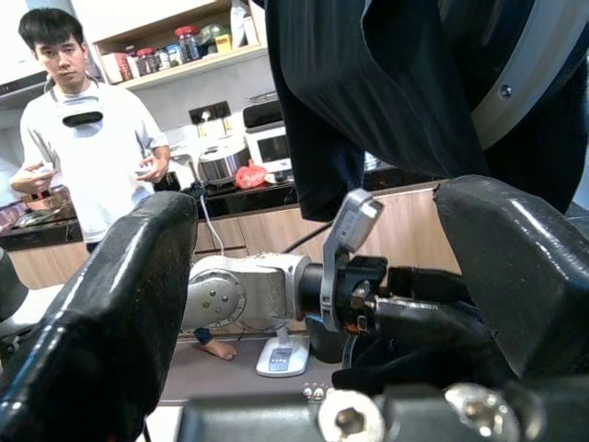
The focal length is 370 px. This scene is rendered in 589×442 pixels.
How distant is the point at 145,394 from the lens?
67mm

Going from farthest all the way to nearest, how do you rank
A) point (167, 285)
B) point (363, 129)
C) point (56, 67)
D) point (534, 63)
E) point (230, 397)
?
point (56, 67) > point (363, 129) > point (534, 63) > point (167, 285) > point (230, 397)

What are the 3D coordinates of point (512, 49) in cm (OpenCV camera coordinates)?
(16.4, -12.5, 27.8)

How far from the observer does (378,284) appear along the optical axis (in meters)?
0.281

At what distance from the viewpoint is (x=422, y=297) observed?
0.279 metres

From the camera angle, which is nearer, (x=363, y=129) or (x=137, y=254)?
(x=137, y=254)

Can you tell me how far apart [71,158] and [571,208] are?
139.1 cm

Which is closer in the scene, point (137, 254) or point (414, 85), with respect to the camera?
point (137, 254)

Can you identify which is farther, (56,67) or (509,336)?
(56,67)

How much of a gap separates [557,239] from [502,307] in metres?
0.020

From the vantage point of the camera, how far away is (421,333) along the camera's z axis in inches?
10.14

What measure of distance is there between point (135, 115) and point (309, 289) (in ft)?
4.181

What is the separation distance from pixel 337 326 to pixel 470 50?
0.243 m

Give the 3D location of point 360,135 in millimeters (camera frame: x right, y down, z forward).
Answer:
(82, -99, 462)

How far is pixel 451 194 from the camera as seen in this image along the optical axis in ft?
0.308

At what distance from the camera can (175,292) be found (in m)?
0.078

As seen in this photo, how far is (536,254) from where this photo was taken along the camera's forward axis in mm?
63

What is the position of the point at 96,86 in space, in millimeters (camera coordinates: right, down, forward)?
(-673, -439, 1256)

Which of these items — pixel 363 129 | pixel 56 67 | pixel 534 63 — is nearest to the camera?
pixel 534 63

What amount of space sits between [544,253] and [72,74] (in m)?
1.357

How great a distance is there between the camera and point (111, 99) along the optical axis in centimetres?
128.7

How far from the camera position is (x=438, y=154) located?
0.300m

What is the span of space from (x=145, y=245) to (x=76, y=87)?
135.7 centimetres
